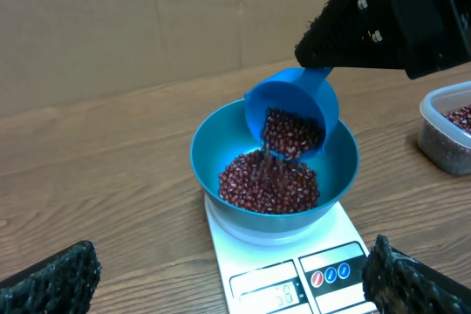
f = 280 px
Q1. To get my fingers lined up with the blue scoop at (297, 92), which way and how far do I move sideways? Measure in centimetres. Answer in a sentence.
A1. With respect to the gripper tips, the lateral displacement of the blue scoop at (297, 92) is 5.2 centimetres to the right.

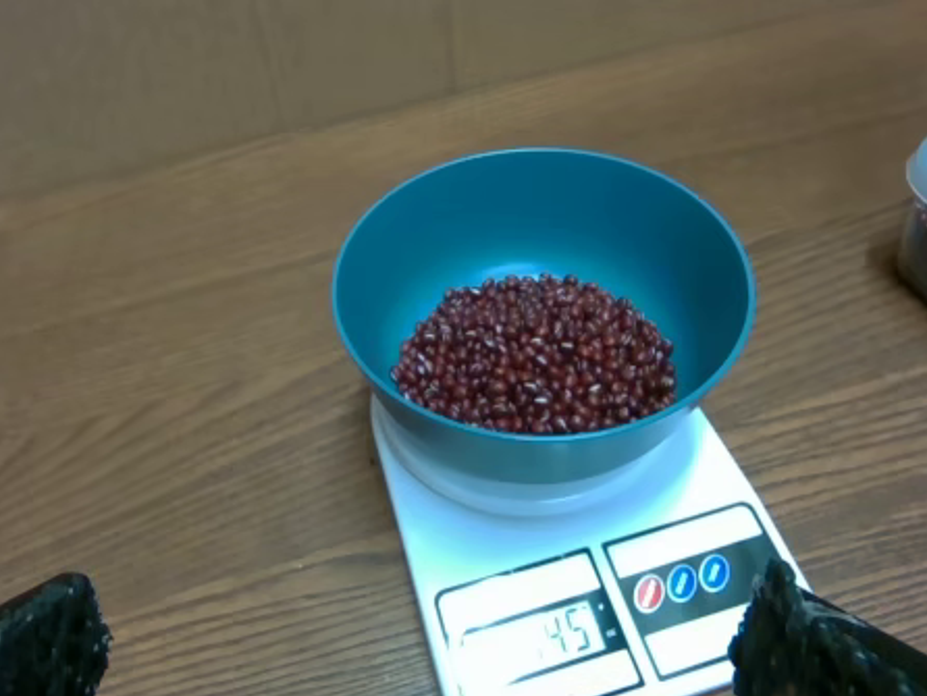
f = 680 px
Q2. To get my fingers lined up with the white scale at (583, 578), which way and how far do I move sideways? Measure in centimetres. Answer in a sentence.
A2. With respect to the gripper tips, the lateral displacement of the white scale at (583, 578) is 6.1 centimetres to the right.

